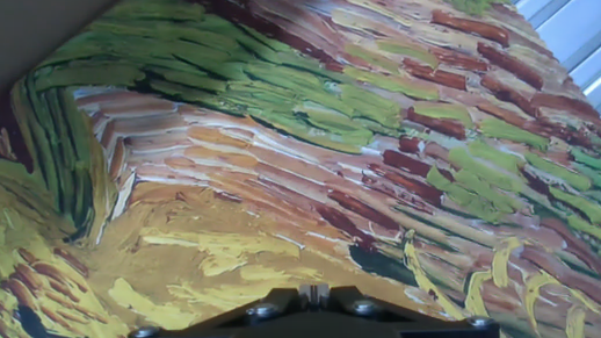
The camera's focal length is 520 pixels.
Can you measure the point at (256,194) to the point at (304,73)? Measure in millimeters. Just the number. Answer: 91
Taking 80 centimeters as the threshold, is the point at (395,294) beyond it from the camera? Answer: no
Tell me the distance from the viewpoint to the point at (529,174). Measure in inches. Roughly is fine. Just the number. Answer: 15
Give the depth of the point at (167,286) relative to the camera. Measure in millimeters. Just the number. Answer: 370
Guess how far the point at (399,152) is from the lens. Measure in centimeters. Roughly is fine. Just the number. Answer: 37
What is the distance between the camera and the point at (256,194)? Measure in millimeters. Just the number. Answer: 368
